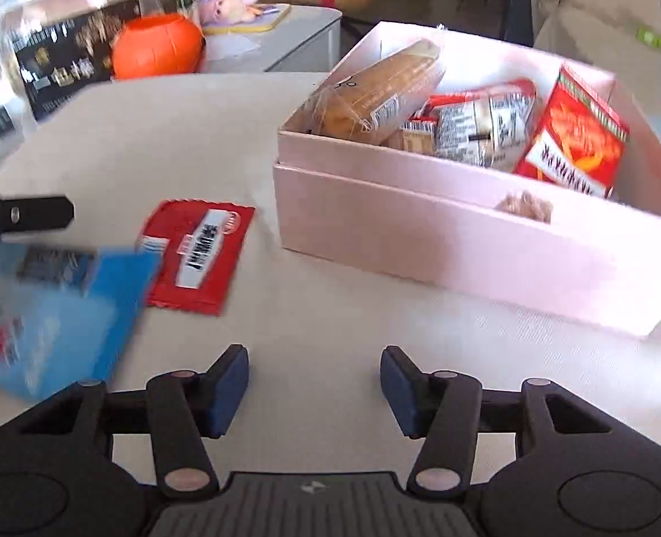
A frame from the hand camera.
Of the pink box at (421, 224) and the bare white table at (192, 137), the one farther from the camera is the bare white table.
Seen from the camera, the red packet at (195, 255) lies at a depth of 8.4 inches.
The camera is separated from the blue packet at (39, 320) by 7.0 inches.
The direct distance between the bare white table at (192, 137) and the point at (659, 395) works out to 13.4 inches.
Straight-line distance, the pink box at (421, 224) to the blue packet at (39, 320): 7.5 inches.
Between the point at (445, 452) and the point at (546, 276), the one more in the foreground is the point at (445, 452).
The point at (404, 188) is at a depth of 6.7 inches.
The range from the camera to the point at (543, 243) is 6.4 inches.
